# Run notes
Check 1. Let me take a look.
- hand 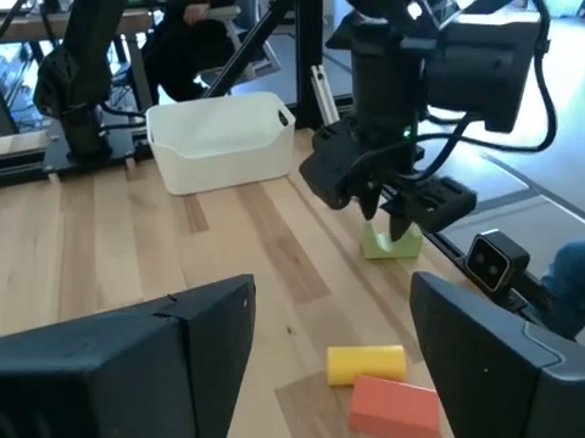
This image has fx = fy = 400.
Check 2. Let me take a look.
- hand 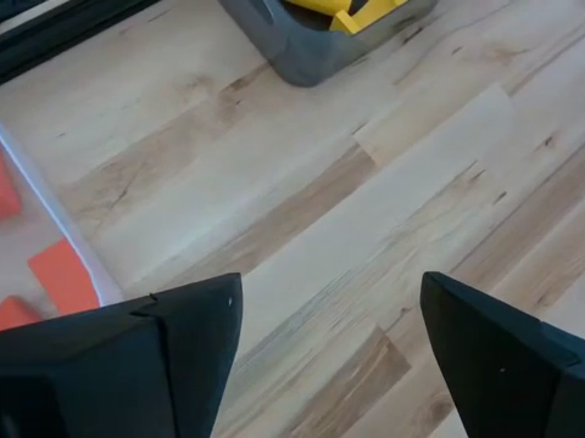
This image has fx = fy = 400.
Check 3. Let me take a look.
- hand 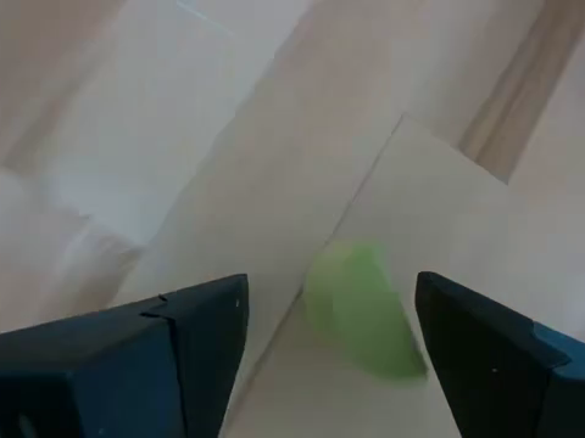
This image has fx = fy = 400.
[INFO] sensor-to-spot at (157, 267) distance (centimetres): 11.1
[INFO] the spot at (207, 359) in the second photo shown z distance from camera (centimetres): 7.7
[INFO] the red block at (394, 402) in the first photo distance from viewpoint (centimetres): 27.7
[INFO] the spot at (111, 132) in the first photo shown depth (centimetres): 66.1
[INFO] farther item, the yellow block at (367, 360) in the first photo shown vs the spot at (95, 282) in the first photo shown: spot at (95, 282) in the first photo shown
